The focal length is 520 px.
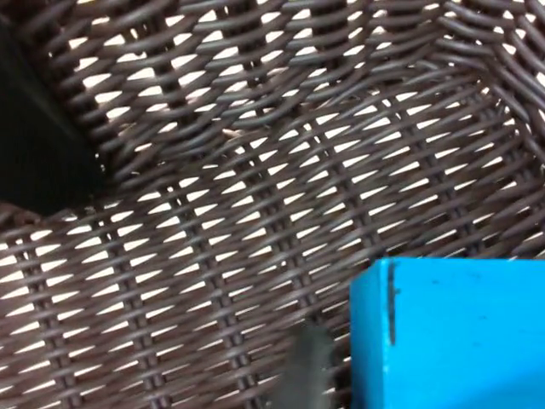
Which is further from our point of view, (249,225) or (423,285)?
(249,225)

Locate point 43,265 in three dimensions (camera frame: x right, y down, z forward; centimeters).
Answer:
(-6.8, 1.4, 15.7)

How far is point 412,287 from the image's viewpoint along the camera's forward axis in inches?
3.83

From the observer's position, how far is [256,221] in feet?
0.524

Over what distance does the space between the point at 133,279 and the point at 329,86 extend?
8.5cm

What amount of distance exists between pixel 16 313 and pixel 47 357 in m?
0.016

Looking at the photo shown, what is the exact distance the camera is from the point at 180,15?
0.136 metres

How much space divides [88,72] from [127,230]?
0.049m

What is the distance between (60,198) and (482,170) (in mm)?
126

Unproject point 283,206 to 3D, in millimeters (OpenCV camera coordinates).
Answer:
(4, -4, 161)

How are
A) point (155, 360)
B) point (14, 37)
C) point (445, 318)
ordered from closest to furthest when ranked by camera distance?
point (445, 318) < point (14, 37) < point (155, 360)

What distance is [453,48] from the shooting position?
16.4 cm

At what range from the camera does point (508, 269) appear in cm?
9.8

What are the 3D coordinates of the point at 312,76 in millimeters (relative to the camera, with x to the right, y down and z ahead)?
(13, -44, 161)

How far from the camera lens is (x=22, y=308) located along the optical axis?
6.03 inches

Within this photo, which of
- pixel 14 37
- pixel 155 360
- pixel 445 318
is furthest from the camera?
pixel 155 360

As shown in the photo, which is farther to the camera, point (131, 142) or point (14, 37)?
point (131, 142)

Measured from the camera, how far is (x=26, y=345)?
15.0cm

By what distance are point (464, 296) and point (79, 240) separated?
0.373ft

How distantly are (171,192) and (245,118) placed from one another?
33mm

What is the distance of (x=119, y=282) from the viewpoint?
0.156m

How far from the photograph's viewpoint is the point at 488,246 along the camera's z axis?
15.7 cm
